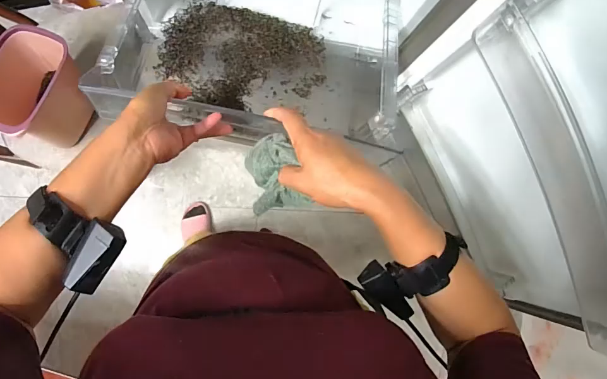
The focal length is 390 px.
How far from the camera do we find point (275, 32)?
611 millimetres

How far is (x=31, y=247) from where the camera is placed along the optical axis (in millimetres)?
273

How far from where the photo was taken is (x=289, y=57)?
609 millimetres

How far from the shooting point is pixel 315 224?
4.705 ft

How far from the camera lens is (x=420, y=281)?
0.361 meters

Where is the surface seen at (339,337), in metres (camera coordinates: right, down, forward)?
(0.030, 0.114, 0.285)

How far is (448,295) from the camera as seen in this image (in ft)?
1.178

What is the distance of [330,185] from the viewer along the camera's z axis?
1.180 feet

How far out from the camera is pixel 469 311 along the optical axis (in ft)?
1.170

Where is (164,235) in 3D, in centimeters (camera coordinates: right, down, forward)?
(-50.0, 16.7, 132.6)

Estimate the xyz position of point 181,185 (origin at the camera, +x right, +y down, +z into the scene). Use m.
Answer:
(-0.442, -0.015, 1.361)

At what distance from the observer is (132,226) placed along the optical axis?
1.295m
